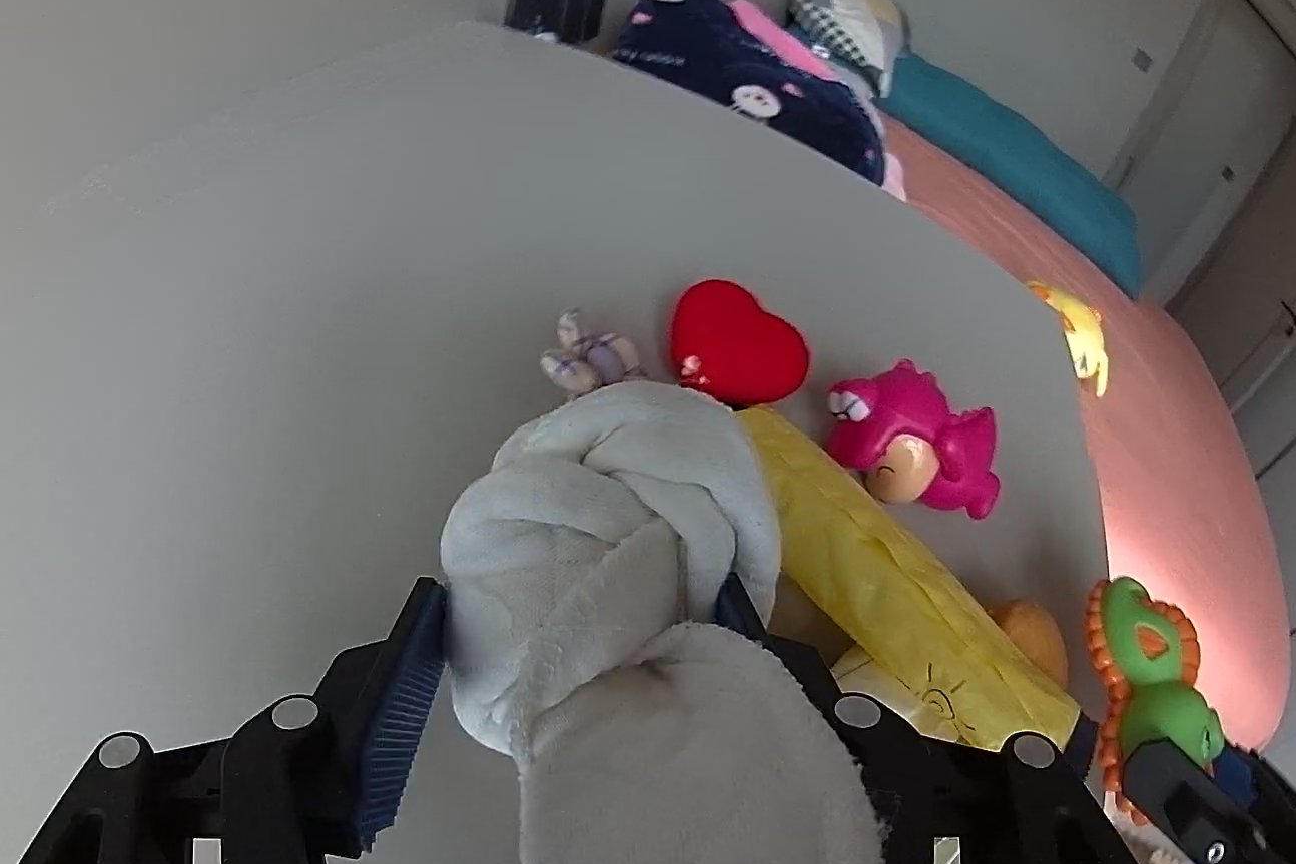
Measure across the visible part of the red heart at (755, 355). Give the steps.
Physical size: about 4.8 cm
Opposite edges: (670, 315), (806, 380)
Size in pixels = sqrt((806 - 670)^2 + (380 - 315)^2) = 151 px
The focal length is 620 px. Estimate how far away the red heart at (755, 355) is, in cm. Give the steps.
Distance = focal length * physical size / size in pixels = 620 * 4.8 / 151 = 19.7 cm
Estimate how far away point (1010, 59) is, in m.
1.797
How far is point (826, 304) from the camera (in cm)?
24.7
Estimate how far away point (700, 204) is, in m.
0.272
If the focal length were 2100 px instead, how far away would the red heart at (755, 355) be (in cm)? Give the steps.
Distance = focal length * physical size / size in pixels = 2100 * 4.8 / 151 = 66.8 cm
